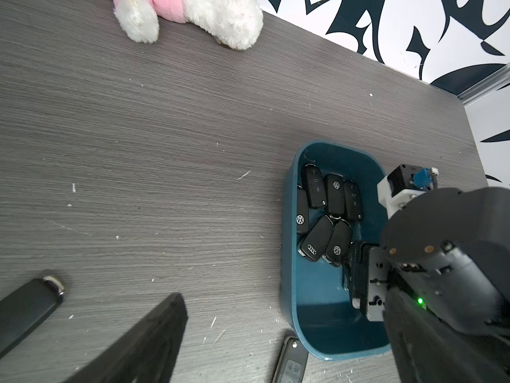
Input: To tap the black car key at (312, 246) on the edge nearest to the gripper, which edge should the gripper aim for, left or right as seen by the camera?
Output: Left
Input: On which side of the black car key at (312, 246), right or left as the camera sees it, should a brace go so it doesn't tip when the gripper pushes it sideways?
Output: Right
